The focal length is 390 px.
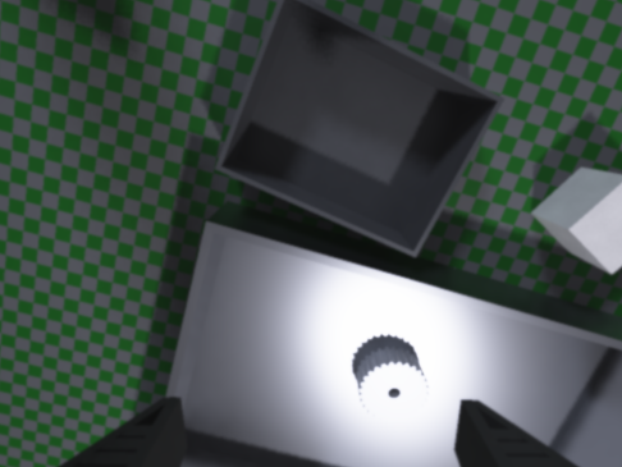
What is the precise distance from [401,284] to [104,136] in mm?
185

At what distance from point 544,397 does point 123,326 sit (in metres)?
0.29

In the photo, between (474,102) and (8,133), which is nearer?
(474,102)

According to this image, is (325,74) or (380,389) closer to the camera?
(325,74)

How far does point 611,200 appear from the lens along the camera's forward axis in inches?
7.67

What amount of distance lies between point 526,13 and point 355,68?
9.3 centimetres

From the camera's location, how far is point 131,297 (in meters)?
0.25

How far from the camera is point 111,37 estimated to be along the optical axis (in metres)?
0.21

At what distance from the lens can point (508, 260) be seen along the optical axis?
0.798ft

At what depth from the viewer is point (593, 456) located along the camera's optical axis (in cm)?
25.1

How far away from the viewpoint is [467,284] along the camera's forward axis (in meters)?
0.22

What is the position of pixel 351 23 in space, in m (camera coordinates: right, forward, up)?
(0.018, 0.171, 0.091)

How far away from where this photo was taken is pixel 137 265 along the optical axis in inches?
9.72

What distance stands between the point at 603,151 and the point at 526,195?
0.05m

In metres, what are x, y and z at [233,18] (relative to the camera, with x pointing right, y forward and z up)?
(-0.041, 0.207, 0.113)

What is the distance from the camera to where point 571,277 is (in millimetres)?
246

